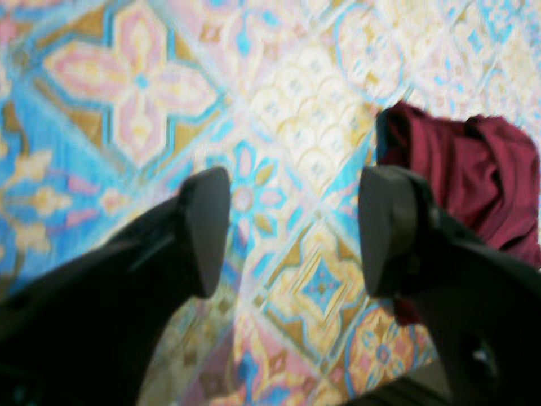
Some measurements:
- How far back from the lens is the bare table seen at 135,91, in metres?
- 0.180 m
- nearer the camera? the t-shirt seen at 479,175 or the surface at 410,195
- the surface at 410,195
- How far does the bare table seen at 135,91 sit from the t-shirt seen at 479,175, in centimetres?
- 28.1 cm
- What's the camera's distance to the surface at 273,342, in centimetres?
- 20.5 cm
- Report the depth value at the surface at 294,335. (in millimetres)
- 213 mm
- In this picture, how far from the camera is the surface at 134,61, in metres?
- 0.181 m
